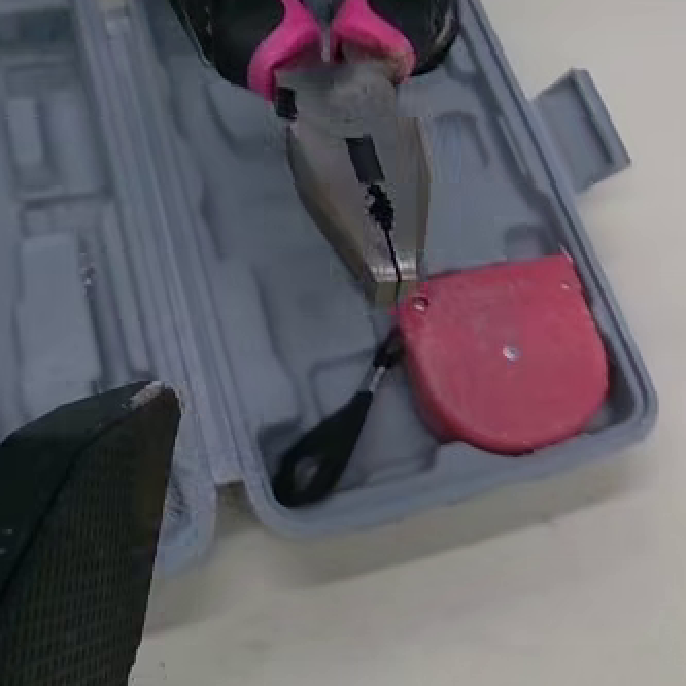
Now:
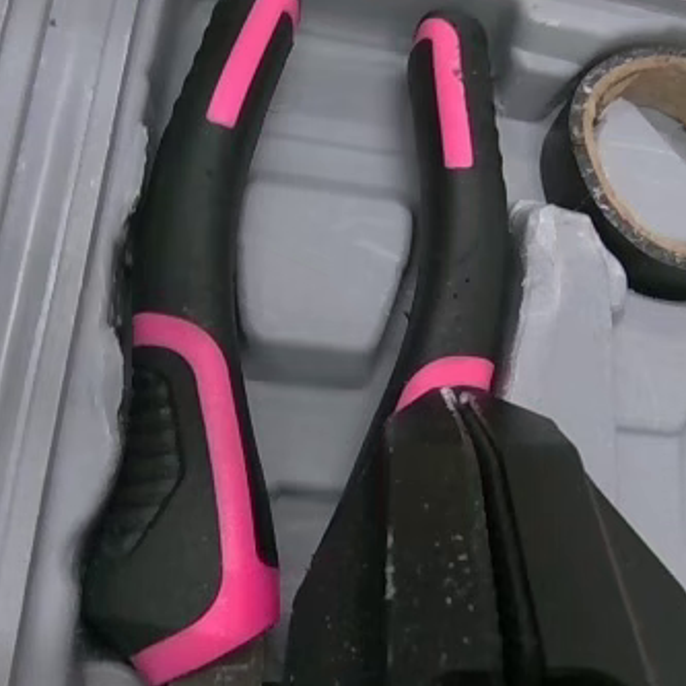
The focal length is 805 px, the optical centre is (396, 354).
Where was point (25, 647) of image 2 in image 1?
[199, 245]
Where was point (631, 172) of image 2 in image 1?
hidden
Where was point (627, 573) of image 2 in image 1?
on the gripper
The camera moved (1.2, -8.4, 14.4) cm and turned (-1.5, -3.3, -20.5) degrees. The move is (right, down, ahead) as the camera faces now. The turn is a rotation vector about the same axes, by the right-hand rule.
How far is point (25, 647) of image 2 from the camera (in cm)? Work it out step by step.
In image 1: (199, 245)
Lens distortion: small
Without the rotation = (199, 245) rotated by (1.5, 3.3, 20.5) degrees = (300, 171)
Parallax in y = 171 - 647 = -476 px
Pixels from centre = 171 - 354 = -183 px
Depth = (focal length * move down - pixels from centre * move ahead) / parallax = (805 * (-8.4) - (-183) * 14.4) / (-476) = (-6762 - (-2635.2)) / (-476) = -4126.8 / (-476) = 8.7 cm
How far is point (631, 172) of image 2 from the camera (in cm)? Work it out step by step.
In image 1: hidden, so can't triangulate
Estimated depth ≈ 13.2 cm
